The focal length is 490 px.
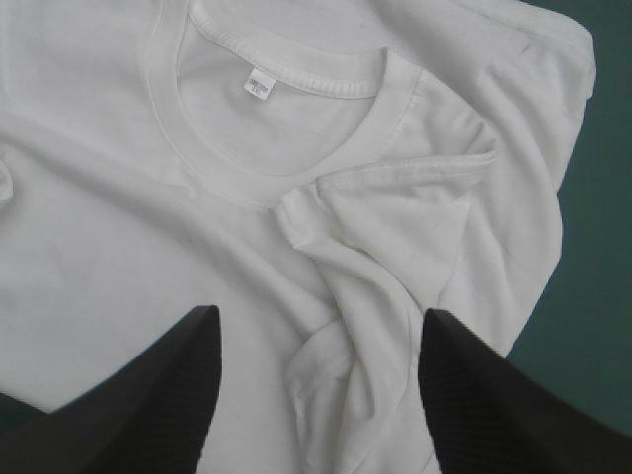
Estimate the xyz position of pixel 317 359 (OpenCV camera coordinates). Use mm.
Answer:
(2, 87, 293)

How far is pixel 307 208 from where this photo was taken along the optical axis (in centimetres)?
30.0

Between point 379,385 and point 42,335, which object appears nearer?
point 379,385

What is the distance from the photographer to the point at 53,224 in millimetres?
328

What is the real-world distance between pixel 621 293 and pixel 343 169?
17.6cm

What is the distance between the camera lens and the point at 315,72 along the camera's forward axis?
31.1 centimetres

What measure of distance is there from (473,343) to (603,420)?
246 millimetres

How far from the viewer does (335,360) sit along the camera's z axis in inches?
11.24

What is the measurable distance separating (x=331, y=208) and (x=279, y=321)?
79 mm

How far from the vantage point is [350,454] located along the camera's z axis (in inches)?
10.09

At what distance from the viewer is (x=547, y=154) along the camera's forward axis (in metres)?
0.291

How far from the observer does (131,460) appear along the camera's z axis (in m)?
0.068

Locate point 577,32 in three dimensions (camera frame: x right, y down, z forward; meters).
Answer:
(0.153, -0.106, 0.288)

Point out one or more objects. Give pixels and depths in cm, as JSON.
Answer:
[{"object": "small label", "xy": [262, 85], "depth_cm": 31.2}, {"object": "ribbed collar", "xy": [286, 188], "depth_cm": 31.2}, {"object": "sleeve", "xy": [404, 188], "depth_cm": 27.9}]

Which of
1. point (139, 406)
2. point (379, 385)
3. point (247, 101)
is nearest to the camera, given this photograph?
point (139, 406)

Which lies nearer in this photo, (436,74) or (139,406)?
(139,406)

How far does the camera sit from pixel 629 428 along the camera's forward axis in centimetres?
28.2

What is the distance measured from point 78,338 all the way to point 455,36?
0.308 m
